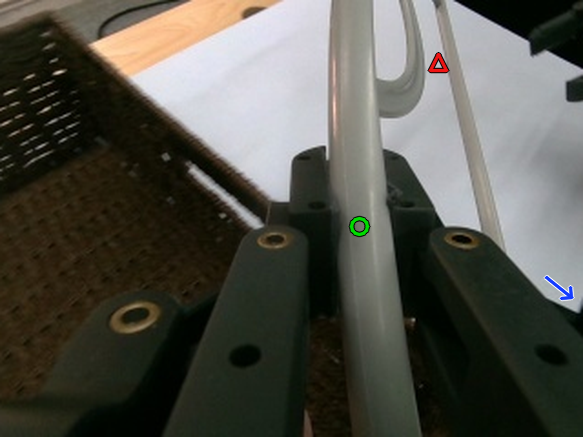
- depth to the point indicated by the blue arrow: 336 mm
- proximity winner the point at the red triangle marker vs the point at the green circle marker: the point at the green circle marker
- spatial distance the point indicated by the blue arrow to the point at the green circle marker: 353 mm
